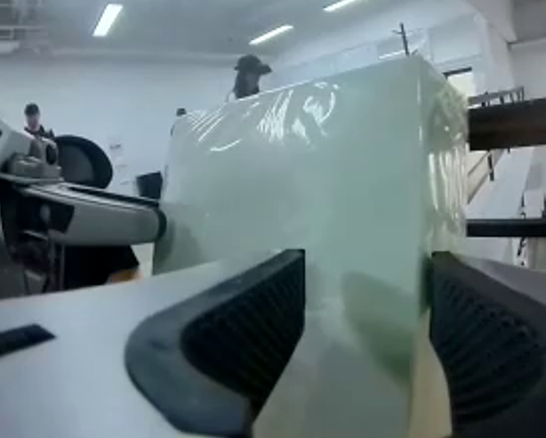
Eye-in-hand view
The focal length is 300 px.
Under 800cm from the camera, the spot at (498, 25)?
Yes

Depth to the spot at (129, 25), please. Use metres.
5.518m

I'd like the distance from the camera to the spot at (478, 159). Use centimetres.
231.2cm

